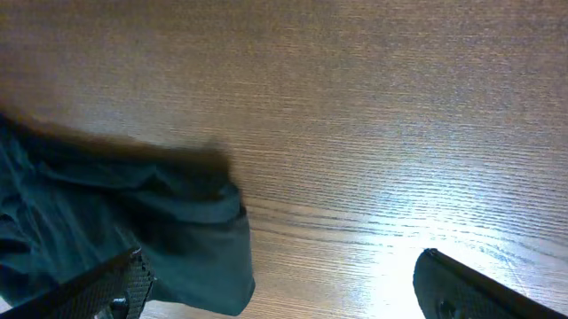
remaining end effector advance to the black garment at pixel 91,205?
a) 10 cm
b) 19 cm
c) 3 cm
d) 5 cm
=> a)
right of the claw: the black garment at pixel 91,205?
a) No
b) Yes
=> a)
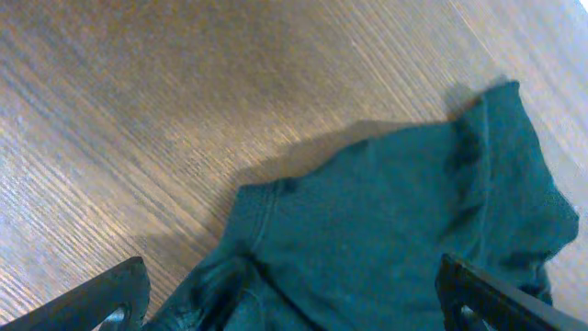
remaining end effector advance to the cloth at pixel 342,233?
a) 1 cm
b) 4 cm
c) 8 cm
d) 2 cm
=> c)
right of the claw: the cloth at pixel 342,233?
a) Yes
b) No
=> a)
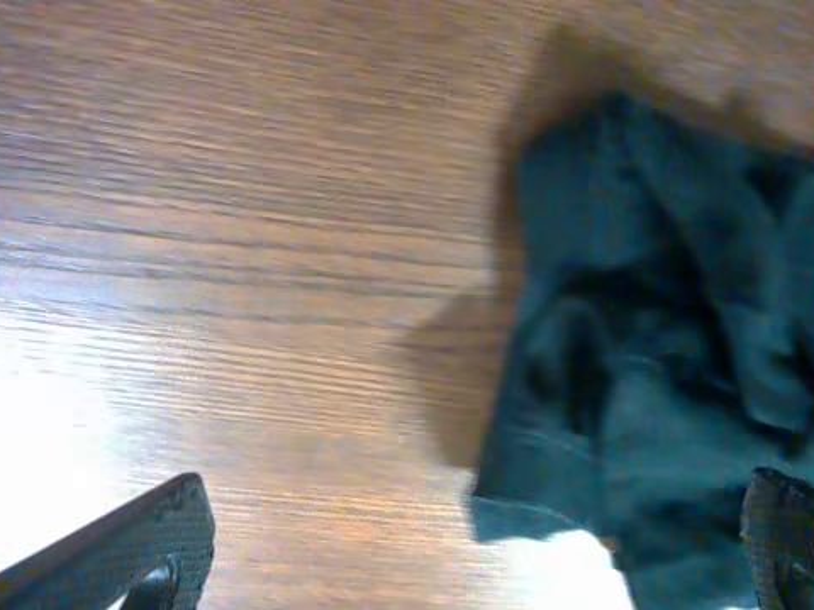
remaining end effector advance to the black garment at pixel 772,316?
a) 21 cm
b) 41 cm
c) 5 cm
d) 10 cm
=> c)
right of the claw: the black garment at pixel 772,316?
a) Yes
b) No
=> a)
